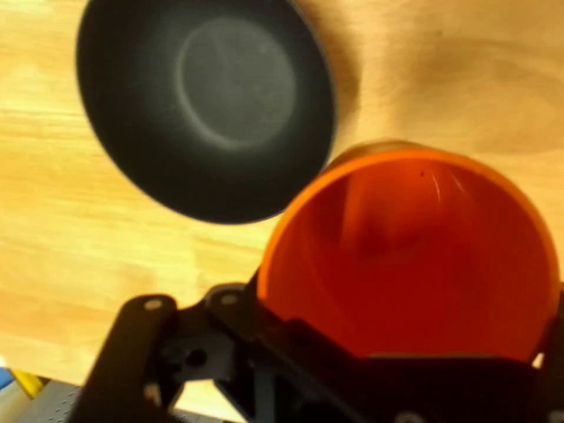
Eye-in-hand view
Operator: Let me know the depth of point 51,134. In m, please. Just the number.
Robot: 0.407
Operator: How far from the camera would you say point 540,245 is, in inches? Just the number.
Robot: 4.4
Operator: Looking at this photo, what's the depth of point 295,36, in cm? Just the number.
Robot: 28.7
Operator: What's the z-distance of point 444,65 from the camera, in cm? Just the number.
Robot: 28.8
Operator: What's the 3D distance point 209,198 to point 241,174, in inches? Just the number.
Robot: 1.3
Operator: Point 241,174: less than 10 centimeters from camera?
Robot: no
